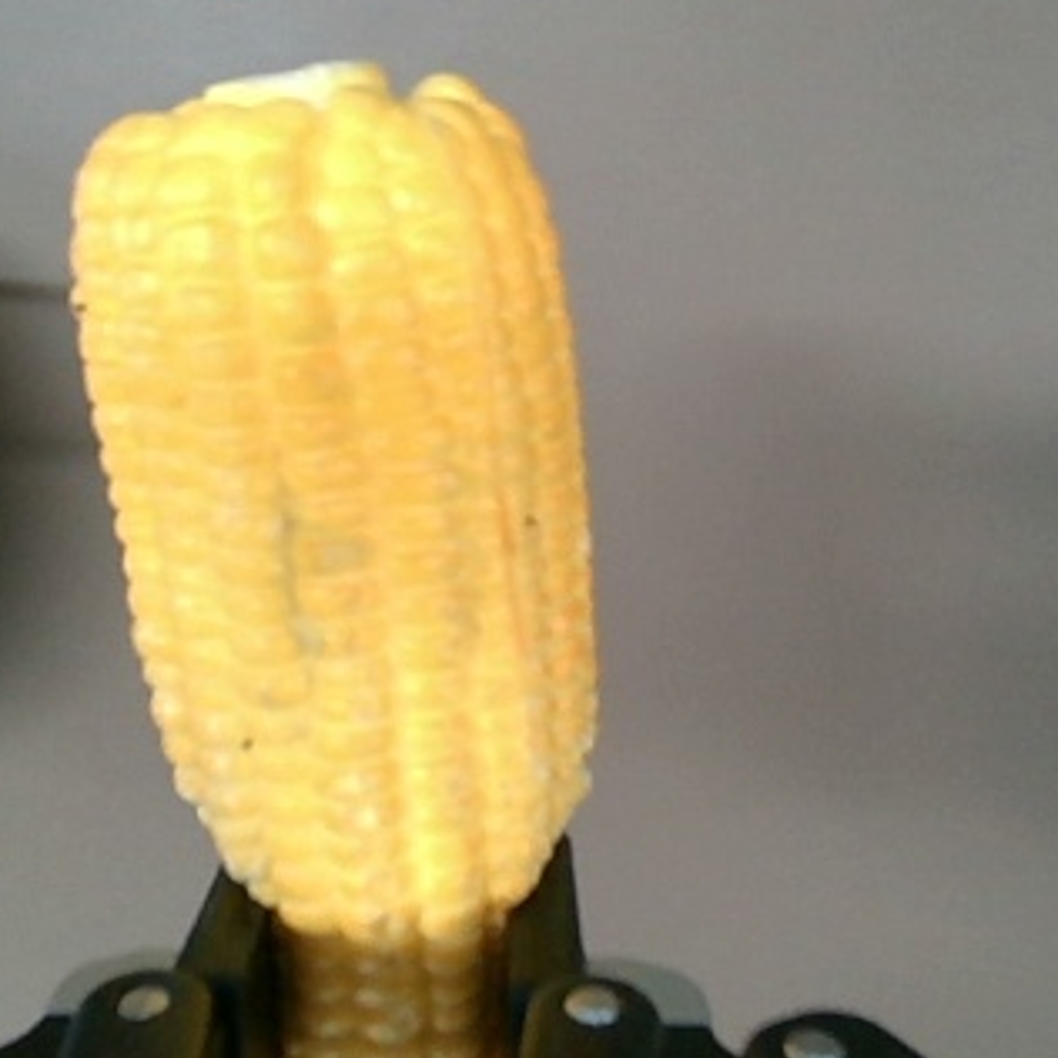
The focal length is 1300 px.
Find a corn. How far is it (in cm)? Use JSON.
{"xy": [326, 339], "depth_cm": 11.7}
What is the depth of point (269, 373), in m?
0.117
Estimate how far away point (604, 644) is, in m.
0.510
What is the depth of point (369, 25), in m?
0.478
